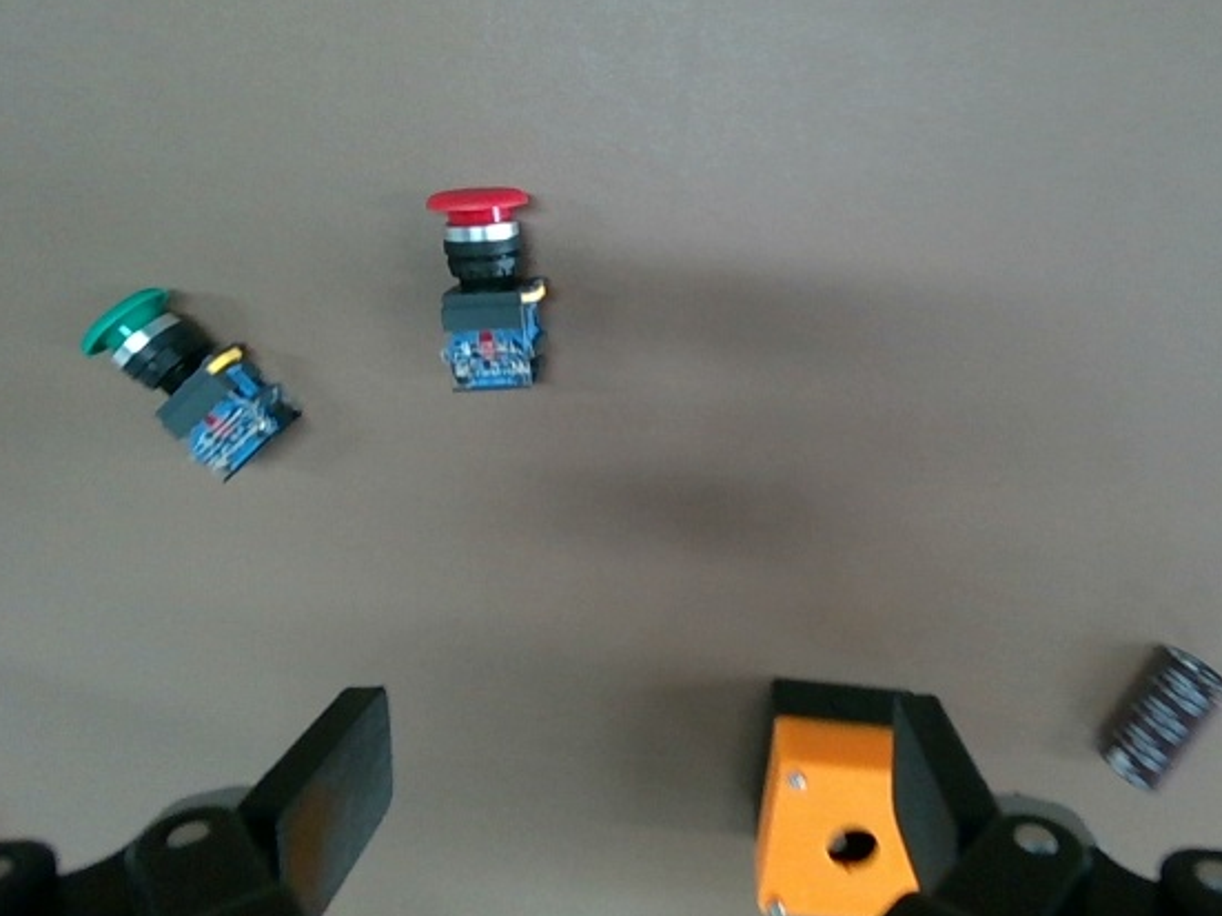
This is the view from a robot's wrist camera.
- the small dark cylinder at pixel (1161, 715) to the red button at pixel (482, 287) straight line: 35.7 centimetres.
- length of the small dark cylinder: 6.5 centimetres.
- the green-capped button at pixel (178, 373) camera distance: 34.9 centimetres.
